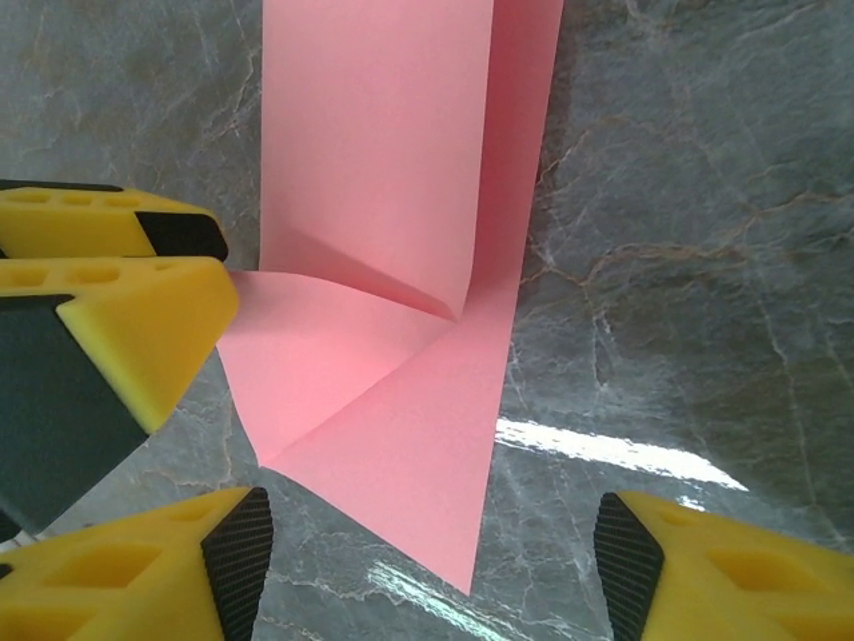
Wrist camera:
In which direction and by how much should the end effector translate sideways to align with the paper at x=366, y=359?
Answer:
left 2.0 cm
After a 20 cm push forward along its pointing axis, is the end effector still shy of the paper at x=366, y=359?
1: No
2: Yes
Answer:
1
